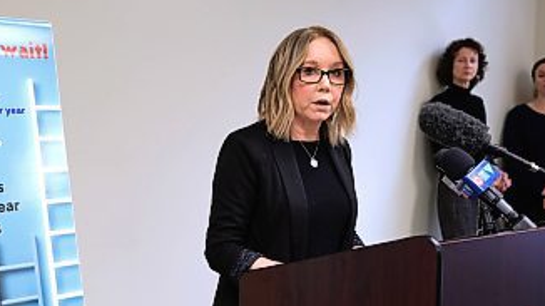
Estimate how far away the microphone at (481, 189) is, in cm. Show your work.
Opposite edges: (435, 160), (536, 225)
Physical size across the view: about 23.7 cm
Size in pixels = sqrt((536 - 435)^2 + (225 - 160)^2) = 120 px
Focal length: about 720 px
Depth = focal length * physical size / size in pixels = 720 * 23.7 / 120 = 142.2 cm
